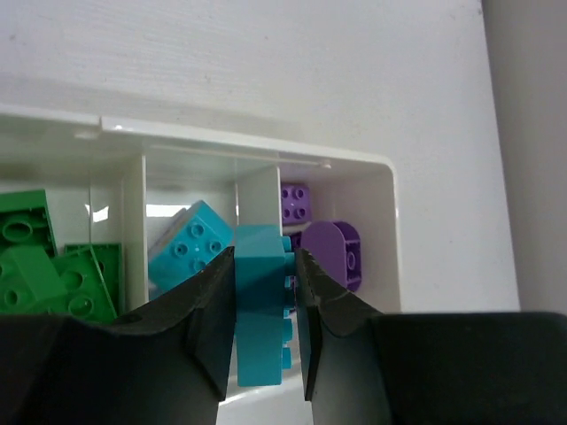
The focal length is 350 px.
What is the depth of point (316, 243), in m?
0.27
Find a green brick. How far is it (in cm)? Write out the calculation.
Location: (24, 214)
Edge pixels: (28, 191), (28, 245)
Size in pixels = 245 - 191 = 54 px
Real size ≈ 3.0 cm
Depth = focal length × real size / size in pixels = 350 × 3.0 / 54 = 19.4 cm
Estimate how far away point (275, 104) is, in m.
0.32
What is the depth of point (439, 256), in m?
0.45
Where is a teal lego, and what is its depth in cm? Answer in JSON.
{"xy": [264, 258], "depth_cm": 13.2}
